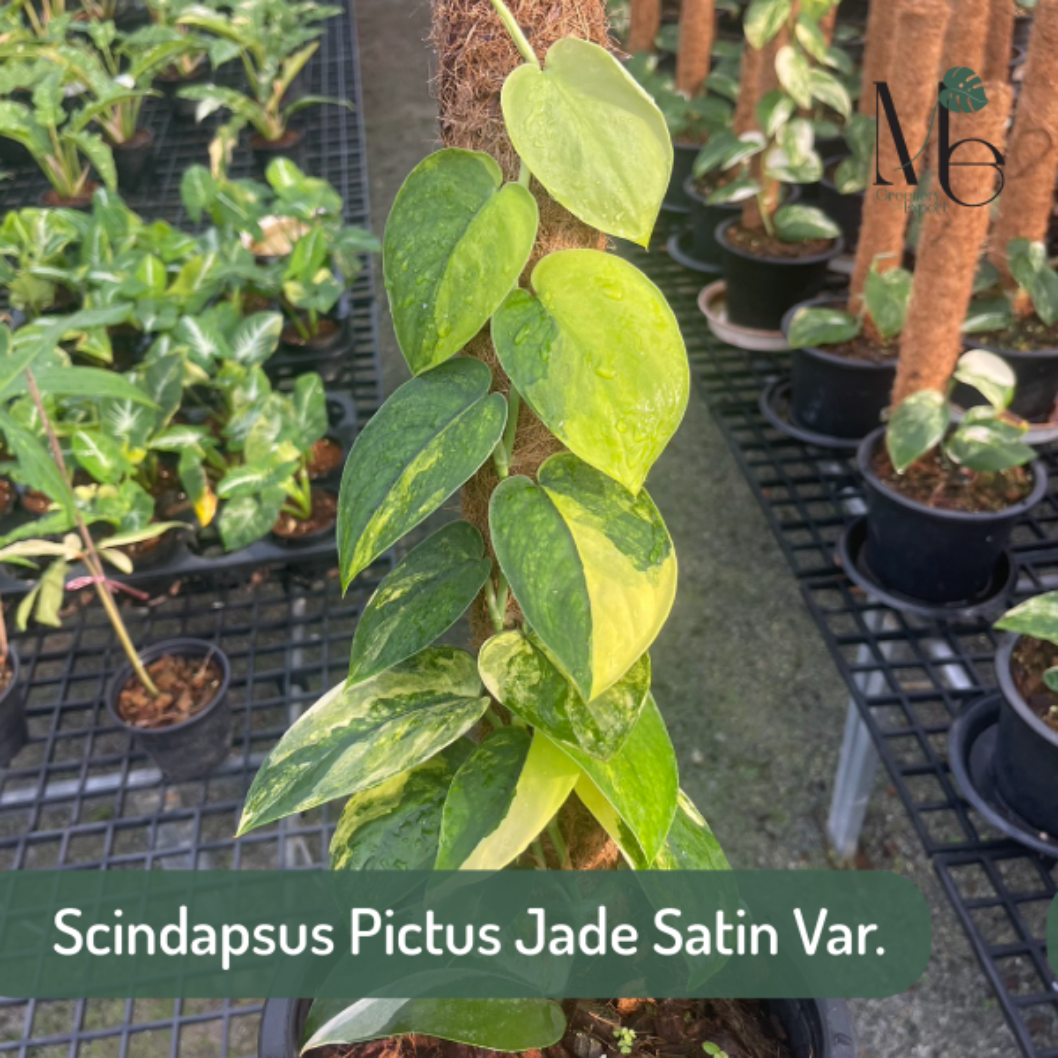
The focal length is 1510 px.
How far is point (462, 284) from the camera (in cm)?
74.7
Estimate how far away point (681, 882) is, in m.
0.84
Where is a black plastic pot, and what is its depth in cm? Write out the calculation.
Position in the image: (935, 536)
Edge pixels: (868, 522), (1002, 552)
Span in pixels = √((1002 - 868)² + (552 - 522)²) = 137 px
Physical span ≈ 10.8 cm
Depth = focal length × physical span / span in pixels = 1510 × 10.8 / 137 = 119.0 cm
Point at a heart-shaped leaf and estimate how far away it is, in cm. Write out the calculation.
Position in the image: (584, 568)
Edge pixels: (543, 464), (626, 670)
Span in pixels = √((626 - 543)² + (670 - 464)²) = 222 px
Physical span ≈ 11.1 cm
Depth = focal length × physical span / span in pixels = 1510 × 11.1 / 222 = 75.5 cm
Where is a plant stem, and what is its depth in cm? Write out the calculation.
Position in the image: (90, 551)
Edge pixels: (27, 367), (150, 695)
Span in pixels = √((150 - 27)² + (695 - 367)²) = 350 px
Physical span ≈ 26.6 cm
Depth = focal length × physical span / span in pixels = 1510 × 26.6 / 350 = 114.8 cm
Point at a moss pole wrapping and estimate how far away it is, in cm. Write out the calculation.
Position in the image: (949, 265)
Edge pixels: (903, 399), (1002, 85)
Span in pixels = √((1002 - 903)² + (399 - 85)²) = 329 px
Physical span ≈ 25.5 cm
Depth = focal length × physical span / span in pixels = 1510 × 25.5 / 329 = 117.0 cm
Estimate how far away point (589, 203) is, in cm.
72.9
